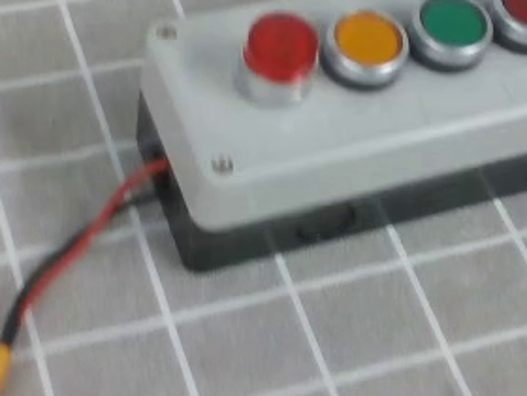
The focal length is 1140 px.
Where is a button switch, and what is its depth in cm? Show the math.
Pixel: (277, 68)
Opposite edges: (270, 104), (289, 14)
Span in pixels = sqrt((289 - 270)^2 + (104 - 14)^2) = 92 px
Physical span ≈ 3.1 cm
Distance from the camera = focal length * physical span / span in pixels = 1140 * 3.1 / 92 = 38.4 cm
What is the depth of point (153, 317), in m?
0.412
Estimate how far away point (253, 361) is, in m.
0.408
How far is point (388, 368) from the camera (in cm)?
41.3
